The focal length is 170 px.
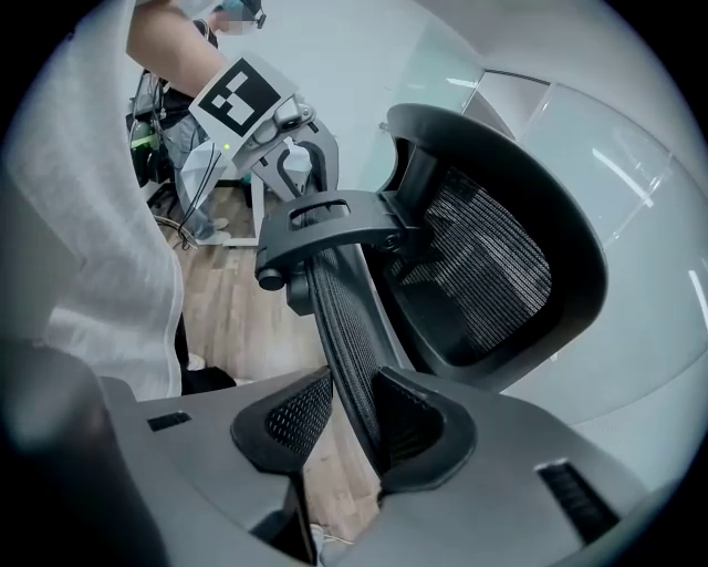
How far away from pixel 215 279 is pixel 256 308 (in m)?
0.343

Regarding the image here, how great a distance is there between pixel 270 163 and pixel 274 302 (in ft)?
2.855

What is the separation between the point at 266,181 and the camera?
0.574ft

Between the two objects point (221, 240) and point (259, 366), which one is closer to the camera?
point (259, 366)

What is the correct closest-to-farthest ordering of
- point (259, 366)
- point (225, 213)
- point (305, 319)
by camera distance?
point (259, 366) → point (305, 319) → point (225, 213)

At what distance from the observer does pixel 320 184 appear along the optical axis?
0.211m

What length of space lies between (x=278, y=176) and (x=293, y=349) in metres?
0.822

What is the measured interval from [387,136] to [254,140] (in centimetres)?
186.2

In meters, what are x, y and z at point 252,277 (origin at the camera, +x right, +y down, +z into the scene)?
(-0.635, -0.030, 0.944)

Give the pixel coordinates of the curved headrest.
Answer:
[487, 277]

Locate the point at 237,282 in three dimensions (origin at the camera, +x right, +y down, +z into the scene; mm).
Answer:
(-712, 4, 890)

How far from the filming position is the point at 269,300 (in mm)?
902

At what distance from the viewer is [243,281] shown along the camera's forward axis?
0.910 m

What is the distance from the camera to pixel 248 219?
120.7 centimetres

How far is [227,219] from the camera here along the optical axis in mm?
1126

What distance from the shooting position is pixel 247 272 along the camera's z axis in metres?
0.949

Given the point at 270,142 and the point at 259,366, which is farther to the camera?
the point at 259,366

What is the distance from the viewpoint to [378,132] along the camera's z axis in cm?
132.1
